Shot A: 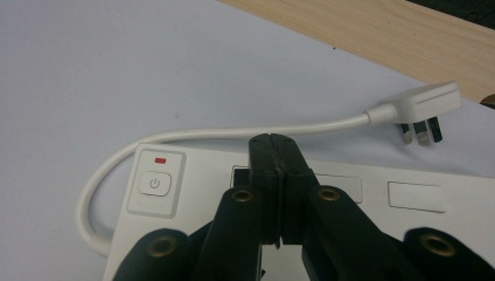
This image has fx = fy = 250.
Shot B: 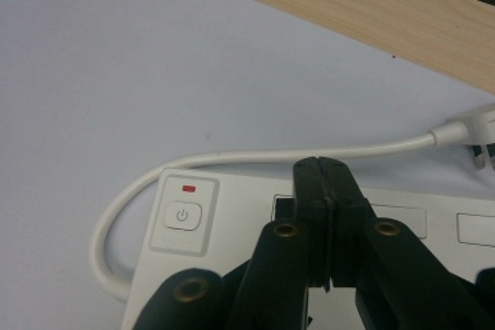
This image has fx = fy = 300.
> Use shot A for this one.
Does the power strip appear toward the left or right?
right
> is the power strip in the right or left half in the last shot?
right
